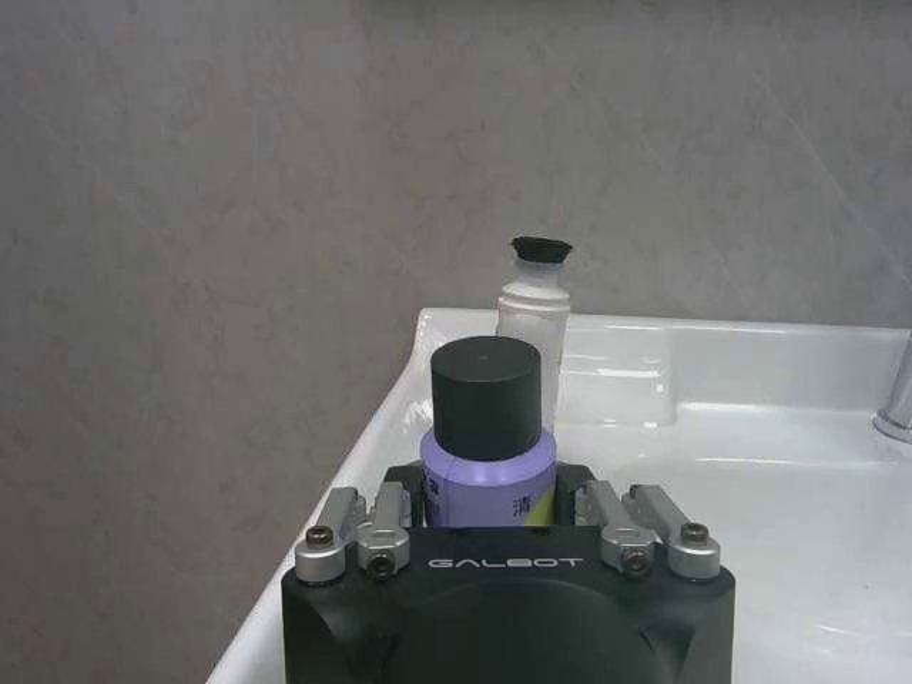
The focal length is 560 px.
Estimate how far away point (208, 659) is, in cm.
65.0
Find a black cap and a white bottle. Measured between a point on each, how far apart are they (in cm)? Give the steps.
Black cap: pixel (543, 250), depth ≈ 29.2 cm
White bottle: pixel (533, 305), depth ≈ 29.2 cm
Difference in the image plane ≈ 2.9 cm
Depth difference = 29.2 − 29.2 = 0.0 cm
Straight-line distance = √(difference in the image plane² + depth difference²) = √(2.9² + 0.0²) = 2.9 cm
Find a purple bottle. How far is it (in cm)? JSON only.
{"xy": [489, 455], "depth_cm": 17.9}
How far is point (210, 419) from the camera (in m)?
0.559
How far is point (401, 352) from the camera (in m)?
0.521
